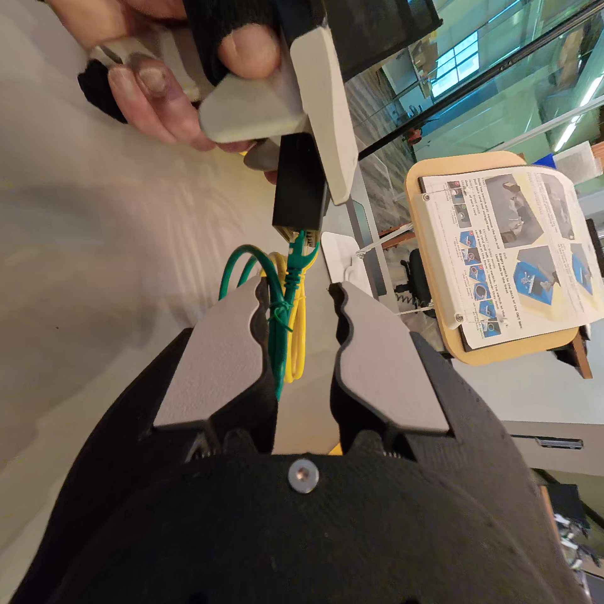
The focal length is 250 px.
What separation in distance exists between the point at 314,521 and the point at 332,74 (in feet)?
0.416

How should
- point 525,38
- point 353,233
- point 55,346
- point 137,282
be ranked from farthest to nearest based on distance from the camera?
1. point 525,38
2. point 353,233
3. point 137,282
4. point 55,346

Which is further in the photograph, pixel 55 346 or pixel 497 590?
pixel 55 346

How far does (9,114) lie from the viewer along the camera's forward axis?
0.171 m

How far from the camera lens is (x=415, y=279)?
177.7 cm

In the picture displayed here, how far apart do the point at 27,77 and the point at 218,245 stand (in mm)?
176

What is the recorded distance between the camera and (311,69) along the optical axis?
3.50 inches

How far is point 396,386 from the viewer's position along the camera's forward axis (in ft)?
0.235

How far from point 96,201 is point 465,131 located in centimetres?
638.7

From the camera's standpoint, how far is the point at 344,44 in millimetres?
996

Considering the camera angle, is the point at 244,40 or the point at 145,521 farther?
the point at 244,40

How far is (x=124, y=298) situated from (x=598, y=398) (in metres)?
5.225

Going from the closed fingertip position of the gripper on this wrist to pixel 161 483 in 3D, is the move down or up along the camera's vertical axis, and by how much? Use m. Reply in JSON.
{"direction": "down", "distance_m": 0.045}

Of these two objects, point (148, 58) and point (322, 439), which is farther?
point (322, 439)

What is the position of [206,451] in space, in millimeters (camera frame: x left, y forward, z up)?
(24, 62, -37)

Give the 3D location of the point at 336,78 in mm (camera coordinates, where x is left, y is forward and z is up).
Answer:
(-12, 91, 81)

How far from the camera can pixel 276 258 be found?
0.149 meters

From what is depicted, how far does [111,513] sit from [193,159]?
0.321 m

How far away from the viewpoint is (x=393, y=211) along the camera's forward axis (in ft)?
12.511

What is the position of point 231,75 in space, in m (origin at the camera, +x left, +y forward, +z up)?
(0.028, 0.102, 0.092)

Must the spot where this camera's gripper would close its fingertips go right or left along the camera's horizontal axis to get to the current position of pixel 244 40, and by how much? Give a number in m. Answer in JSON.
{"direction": "left", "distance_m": 0.021}

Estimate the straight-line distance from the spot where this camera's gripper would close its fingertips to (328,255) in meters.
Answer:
0.338

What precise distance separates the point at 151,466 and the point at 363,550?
0.044 m

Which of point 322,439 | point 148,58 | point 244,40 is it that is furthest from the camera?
point 322,439

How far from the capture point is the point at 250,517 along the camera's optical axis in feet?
0.144

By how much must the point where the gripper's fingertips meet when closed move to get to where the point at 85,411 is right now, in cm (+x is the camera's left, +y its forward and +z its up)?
(14.2, 2.2, -8.2)

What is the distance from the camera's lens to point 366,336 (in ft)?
0.292
